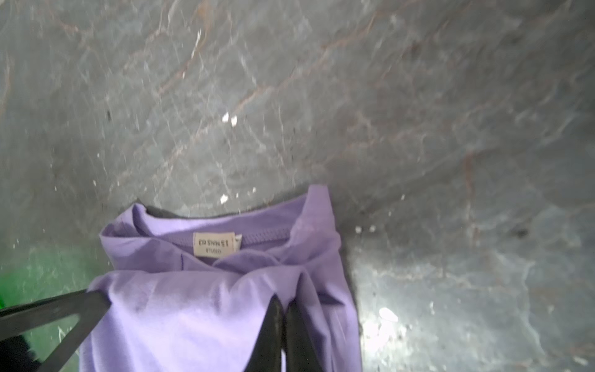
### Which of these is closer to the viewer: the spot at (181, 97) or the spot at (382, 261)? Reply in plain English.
Between the spot at (181, 97) and the spot at (382, 261), the one closer to the camera is the spot at (382, 261).

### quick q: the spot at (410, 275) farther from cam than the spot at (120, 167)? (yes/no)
No

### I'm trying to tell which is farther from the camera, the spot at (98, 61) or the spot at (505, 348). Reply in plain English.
Depth comparison of the spot at (98, 61) and the spot at (505, 348): the farther is the spot at (98, 61).

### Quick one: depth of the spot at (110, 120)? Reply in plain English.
From where the picture was taken, the spot at (110, 120) is about 19.1 cm away.

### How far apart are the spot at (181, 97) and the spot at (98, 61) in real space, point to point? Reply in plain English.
The vector from the spot at (181, 97) to the spot at (98, 61) has a length of 10.8 cm.

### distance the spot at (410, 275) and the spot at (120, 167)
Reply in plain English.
The Euclidean distance from the spot at (410, 275) to the spot at (120, 167) measures 23.8 cm.

